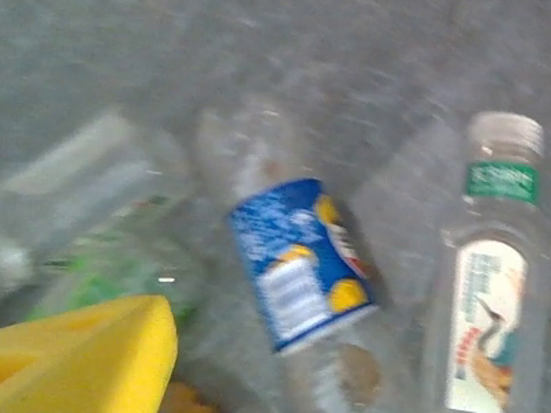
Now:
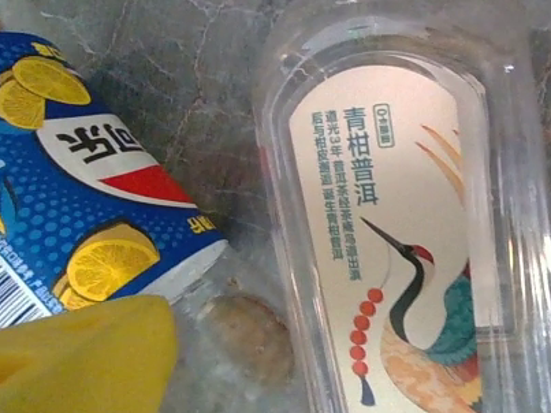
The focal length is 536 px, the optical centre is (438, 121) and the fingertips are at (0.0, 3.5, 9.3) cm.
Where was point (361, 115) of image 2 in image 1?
[489, 258]
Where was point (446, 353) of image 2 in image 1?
[499, 362]
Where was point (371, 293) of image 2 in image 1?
[473, 329]
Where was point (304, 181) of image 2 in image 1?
[459, 277]
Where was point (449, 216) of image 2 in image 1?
[513, 306]
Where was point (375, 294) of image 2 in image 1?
[475, 330]
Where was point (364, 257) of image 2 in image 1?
[474, 314]
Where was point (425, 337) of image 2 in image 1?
[492, 353]
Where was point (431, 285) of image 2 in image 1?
[500, 331]
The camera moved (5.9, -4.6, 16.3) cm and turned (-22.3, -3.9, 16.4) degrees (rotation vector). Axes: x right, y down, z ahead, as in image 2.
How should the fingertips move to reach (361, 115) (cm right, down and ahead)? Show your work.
In image 1: (489, 258)
Lens distortion: small
Without the rotation = (489, 258) rotated by (22.3, 3.9, -16.4) degrees = (532, 24)
Parallax in x = 532 - 361 = 171 px
Pixels from centre = 532 - 438 = 94 px
Depth = (focal length × move right - pixels from centre × move ahead) / parallax = (536 × 5.9 - 94 × 16.3) / 171 = (3162.4 - 1532.2) / 171 = 1630.2 / 171 = 9.5 cm
Right of the camera = (x - centre x) × depth / focal length = (361 - 438) × 9.5 / 536 = -1.4 cm
Down from the camera = (y - centre y) × depth / focal length = (115 - 121) × 9.5 / 536 = -0.1 cm
Offset = (right, down, depth) - fingertips = (-1.4, -0.1, 9.5) - (0.0, 3.5, 9.3) = (-1.4, -3.6, 0.2) cm
Between the fingers? no
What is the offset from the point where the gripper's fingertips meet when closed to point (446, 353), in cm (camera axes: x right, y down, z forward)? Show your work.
In image 1: (499, 362)
Lens distortion: small
Without the rotation = (499, 362) rotated by (22.3, 3.9, -16.4) degrees = (562, 113)
Parallax in y = 113 - 353 = -240 px
Pixels from centre = 113 - 121 = -8 px
Depth = (focal length × move down - pixels from centre × move ahead) / parallax = (536 × (-4.6) - (-8) × 16.3) / (-240) = (-2465.6 - (-130.4)) / (-240) = -2335.2 / (-240) = 9.7 cm
Right of the camera = (x - centre x) × depth / focal length = (446 - 438) × 9.7 / 536 = 0.1 cm
Down from the camera = (y - centre y) × depth / focal length = (353 - 121) × 9.7 / 536 = 4.2 cm
Offset = (right, down, depth) - fingertips = (0.1, 4.2, 9.7) - (0.0, 3.5, 9.3) = (0.1, 0.7, 0.4) cm
Between the fingers? yes
